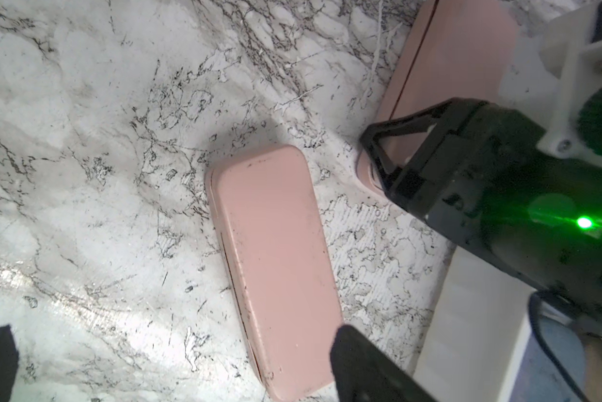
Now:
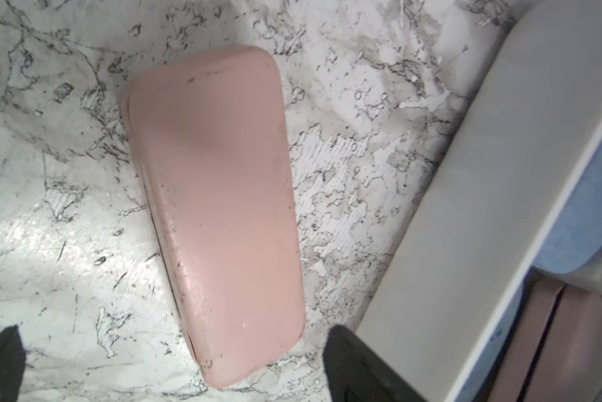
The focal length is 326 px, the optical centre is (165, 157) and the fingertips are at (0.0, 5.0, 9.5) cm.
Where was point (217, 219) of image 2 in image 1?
[270, 256]
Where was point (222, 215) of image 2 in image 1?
[273, 253]
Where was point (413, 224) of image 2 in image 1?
[446, 283]
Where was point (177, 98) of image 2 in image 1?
[241, 176]
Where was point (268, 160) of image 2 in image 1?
[303, 217]
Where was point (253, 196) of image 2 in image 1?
[294, 241]
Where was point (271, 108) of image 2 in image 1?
[303, 183]
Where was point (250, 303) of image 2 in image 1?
[300, 326]
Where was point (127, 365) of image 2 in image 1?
[206, 381]
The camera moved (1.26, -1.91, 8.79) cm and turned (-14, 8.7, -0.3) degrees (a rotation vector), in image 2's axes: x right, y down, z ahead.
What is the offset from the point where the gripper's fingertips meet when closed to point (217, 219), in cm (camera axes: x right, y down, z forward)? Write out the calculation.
In image 1: (270, 256)
Lens distortion: small, but non-square pixels can throw off triangulation
Depth ≈ 14.3 cm
Right of the camera ≈ 2.2 cm
Down from the camera ≈ 2.5 cm
Offset = (right, down, depth) - fingertips = (2.2, 2.5, 14.3) - (0.0, 5.0, 9.5) = (2.2, -2.5, 4.8) cm
Would the fingertips close on that exact spot? no
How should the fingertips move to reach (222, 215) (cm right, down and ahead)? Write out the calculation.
In image 1: (273, 253)
Lens distortion: small, but non-square pixels can throw off triangulation
Depth ≈ 14.4 cm
Right of the camera ≈ 2.5 cm
Down from the camera ≈ 2.4 cm
Offset = (right, down, depth) - fingertips = (2.5, 2.4, 14.4) - (0.0, 5.0, 9.5) = (2.5, -2.6, 4.9) cm
Would the fingertips close on that exact spot? no
